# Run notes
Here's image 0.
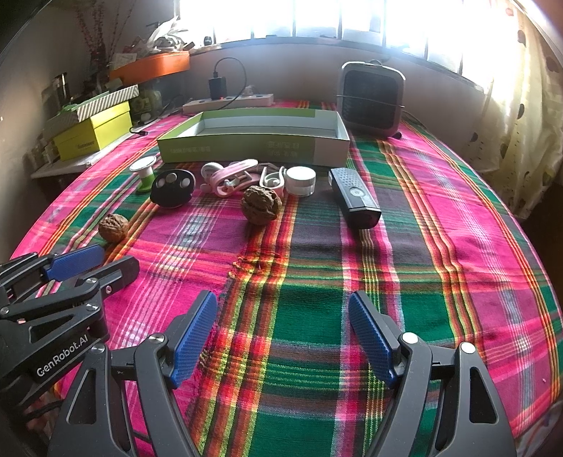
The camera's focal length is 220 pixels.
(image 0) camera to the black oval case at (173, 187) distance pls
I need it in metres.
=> Approx. 0.185 meters.
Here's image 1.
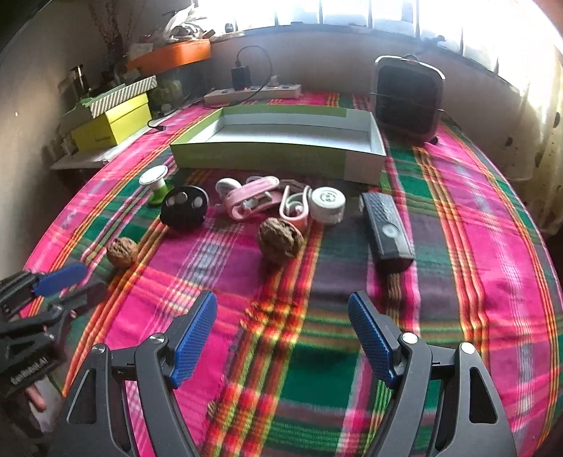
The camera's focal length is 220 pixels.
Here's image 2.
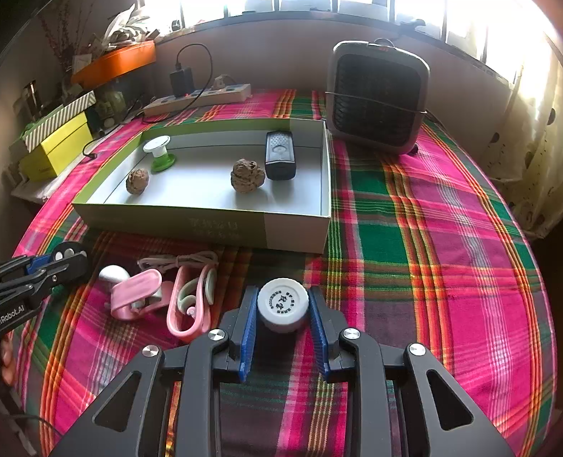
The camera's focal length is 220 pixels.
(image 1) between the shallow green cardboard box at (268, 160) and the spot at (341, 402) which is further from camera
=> The shallow green cardboard box at (268, 160).
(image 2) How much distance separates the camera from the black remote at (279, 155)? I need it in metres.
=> Approx. 0.188 meters.
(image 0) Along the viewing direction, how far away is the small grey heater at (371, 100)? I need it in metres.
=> Approx. 0.303 meters.
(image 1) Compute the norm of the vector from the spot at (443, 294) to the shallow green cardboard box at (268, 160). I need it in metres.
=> Approx. 0.199 meters.
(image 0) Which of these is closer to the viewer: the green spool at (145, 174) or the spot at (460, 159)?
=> The green spool at (145, 174).
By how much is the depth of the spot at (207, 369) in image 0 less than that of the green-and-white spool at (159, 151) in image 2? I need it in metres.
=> 0.117 meters.
